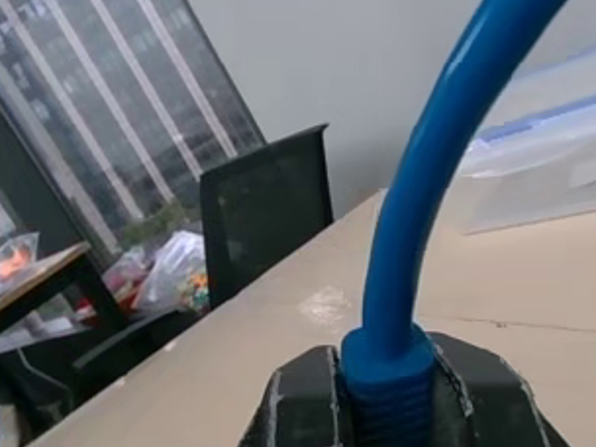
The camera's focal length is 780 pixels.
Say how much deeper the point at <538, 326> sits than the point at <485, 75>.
304 millimeters
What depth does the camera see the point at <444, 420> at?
77 millimeters
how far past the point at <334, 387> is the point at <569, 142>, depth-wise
343 millimeters
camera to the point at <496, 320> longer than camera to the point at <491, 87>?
Yes
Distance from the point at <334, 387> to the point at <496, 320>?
338 millimeters
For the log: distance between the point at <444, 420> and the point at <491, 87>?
33 millimeters
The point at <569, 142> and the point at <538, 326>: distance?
112 millimeters
